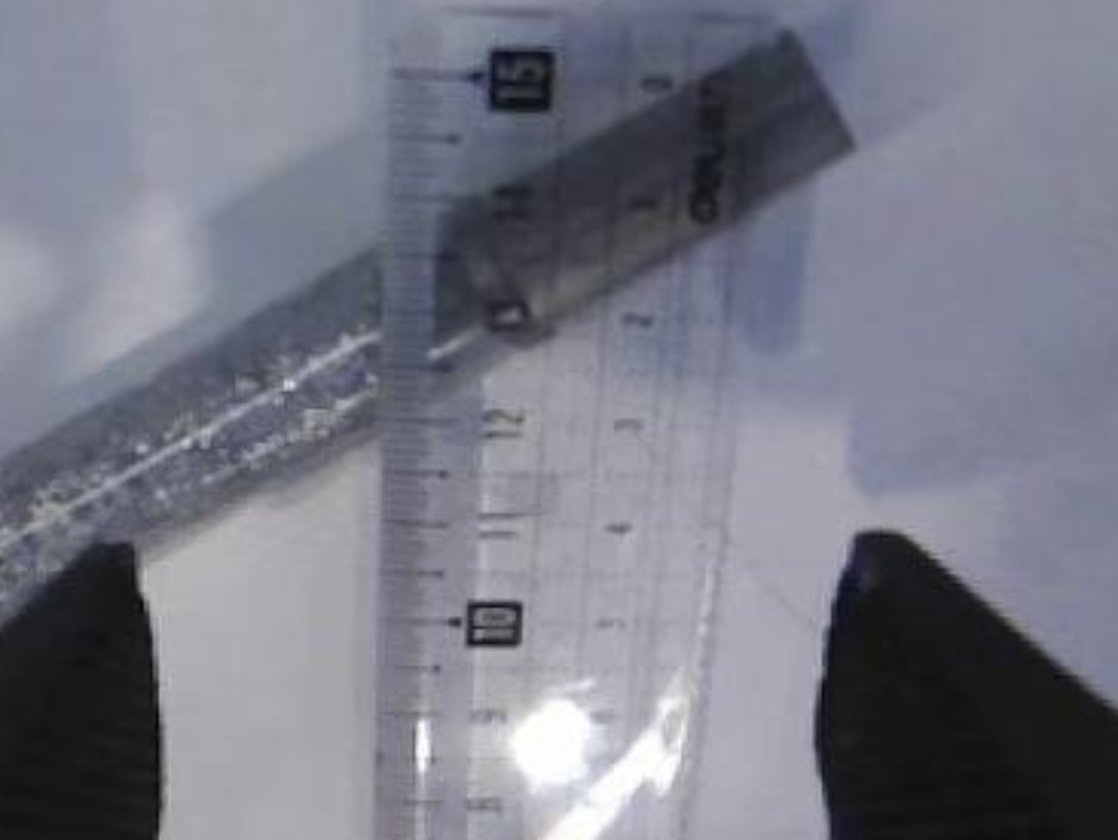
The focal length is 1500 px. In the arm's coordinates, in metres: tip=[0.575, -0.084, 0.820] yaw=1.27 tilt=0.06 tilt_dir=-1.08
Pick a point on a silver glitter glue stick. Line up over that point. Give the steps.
Silver glitter glue stick: pixel (99, 493)
Spot straight below the gripper: (489, 427)
Gap right in the image ≈ -0.037 m
Gap up in the image ≈ -0.005 m
Image right, in the arm's axes = (cos(yaw), sin(yaw)) = (cos(1.27), sin(1.27)) = (0.296, 0.955)
Image up, in the arm's axes = (-sin(yaw), cos(yaw)) = (-0.955, 0.296)
Move = gap right × image right + gap up × image up = -0.037 × (0.296, 0.955) + (-0.005) × (-0.955, 0.296) = (-0.006, -0.037) m
New position = tip + move = (0.575, -0.084) + (-0.006, -0.037) = (0.569, -0.121) m
Distance to move = √((-0.006)² + (-0.037)²) = 0.037 m
Lined up already (within 0.02 m)? 0.037 ≥ 0.02, so no
